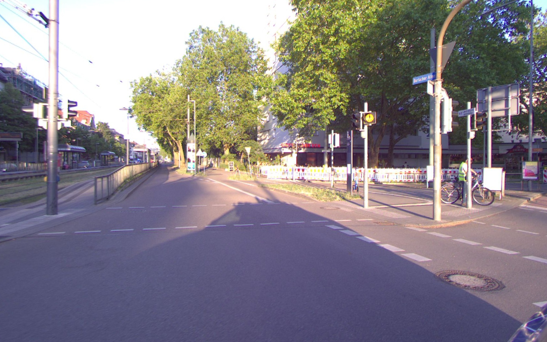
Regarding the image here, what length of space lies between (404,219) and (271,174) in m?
23.2

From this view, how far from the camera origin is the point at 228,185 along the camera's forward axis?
21918 millimetres

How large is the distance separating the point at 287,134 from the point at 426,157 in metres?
21.7

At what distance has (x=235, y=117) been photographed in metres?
49.4

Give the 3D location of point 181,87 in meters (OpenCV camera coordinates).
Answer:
(-14.08, -12.15, 50.41)

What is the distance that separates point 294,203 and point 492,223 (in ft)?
20.1

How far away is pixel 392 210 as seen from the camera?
422 inches

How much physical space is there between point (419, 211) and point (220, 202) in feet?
22.4

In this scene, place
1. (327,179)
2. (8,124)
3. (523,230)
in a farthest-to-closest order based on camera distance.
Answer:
(8,124)
(327,179)
(523,230)

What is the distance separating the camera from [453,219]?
907cm

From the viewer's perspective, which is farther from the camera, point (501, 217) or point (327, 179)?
point (327, 179)

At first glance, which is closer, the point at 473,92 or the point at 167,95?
the point at 473,92

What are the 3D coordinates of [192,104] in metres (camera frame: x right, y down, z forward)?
(-11.06, -8.72, 45.38)

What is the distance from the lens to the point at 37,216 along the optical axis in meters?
8.83

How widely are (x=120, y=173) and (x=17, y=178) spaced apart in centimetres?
1434

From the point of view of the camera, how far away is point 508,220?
368 inches

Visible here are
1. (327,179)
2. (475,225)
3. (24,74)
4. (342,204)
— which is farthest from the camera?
(24,74)

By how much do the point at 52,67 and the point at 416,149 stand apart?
154 ft

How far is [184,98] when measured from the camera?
56759 millimetres

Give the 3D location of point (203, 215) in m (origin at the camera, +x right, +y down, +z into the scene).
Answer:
(-2.01, 1.21, 9.59)

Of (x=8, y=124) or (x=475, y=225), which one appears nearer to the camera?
(x=475, y=225)

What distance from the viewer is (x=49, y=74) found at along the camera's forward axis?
358 inches

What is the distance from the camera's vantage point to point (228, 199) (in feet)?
44.7
